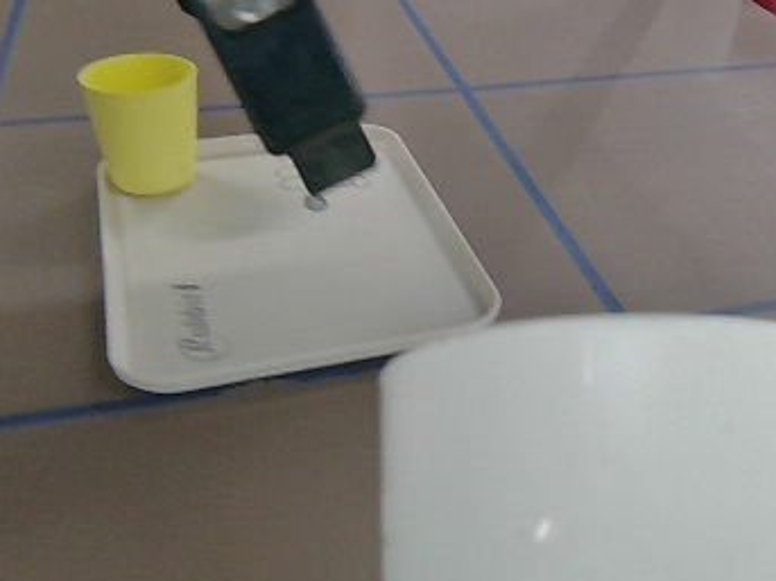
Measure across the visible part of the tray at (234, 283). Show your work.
Real size ≈ 22.2 cm
Opposite edges: (105, 282), (450, 219)
Apparent size = √((450 − 105)² + (282 − 219)²) = 351 px
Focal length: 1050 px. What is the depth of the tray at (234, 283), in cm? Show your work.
Distance = focal length × real size ÷ apparent size = 1050 × 22.2 ÷ 351 = 66.4 cm
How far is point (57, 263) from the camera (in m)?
0.665
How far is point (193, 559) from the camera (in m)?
0.461
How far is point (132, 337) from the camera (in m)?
0.596
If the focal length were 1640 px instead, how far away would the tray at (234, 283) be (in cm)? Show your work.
Distance = focal length × real size ÷ apparent size = 1640 × 22.2 ÷ 351 = 103.7 cm
